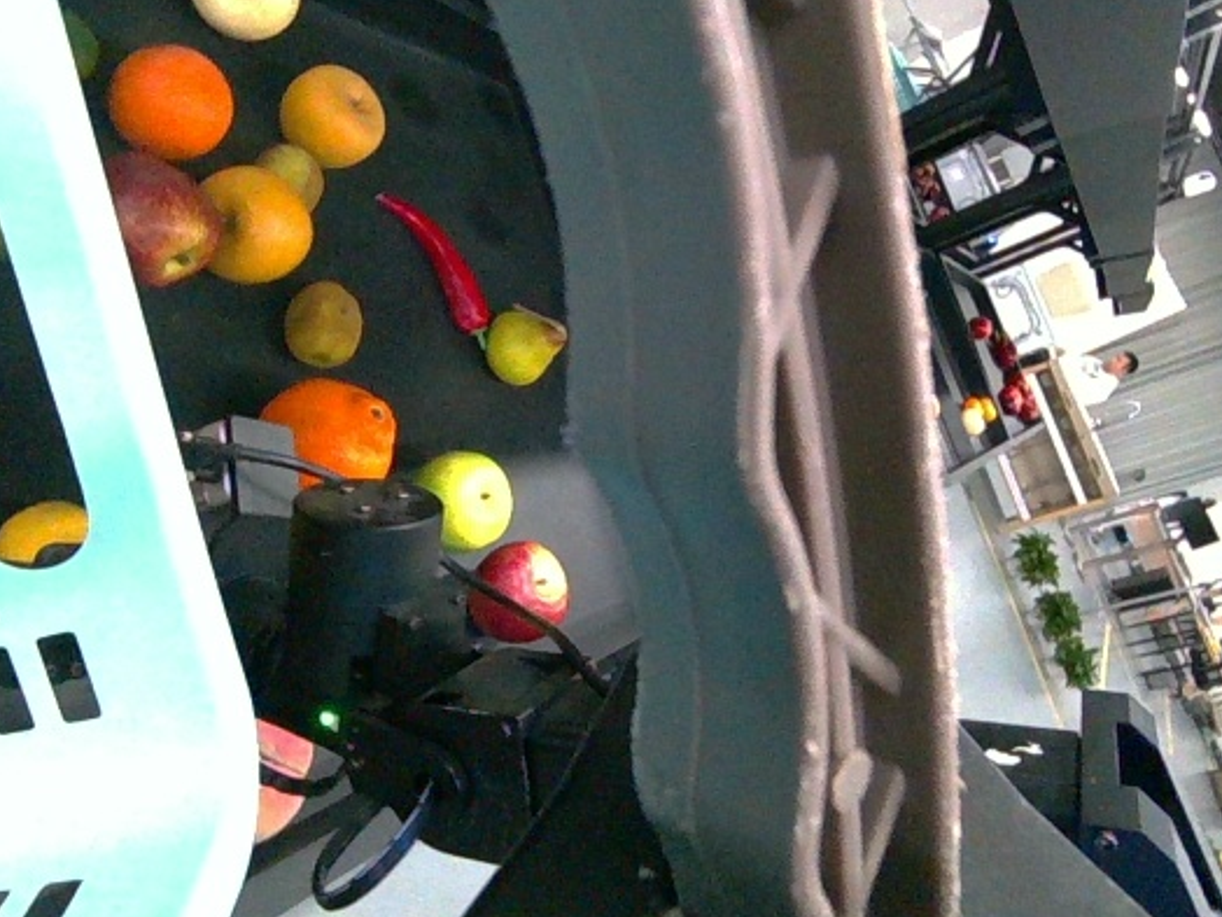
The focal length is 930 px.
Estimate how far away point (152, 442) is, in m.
0.20
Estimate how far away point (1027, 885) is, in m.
0.06
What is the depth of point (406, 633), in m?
0.34
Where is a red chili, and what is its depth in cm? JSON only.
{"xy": [441, 264], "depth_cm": 86.5}
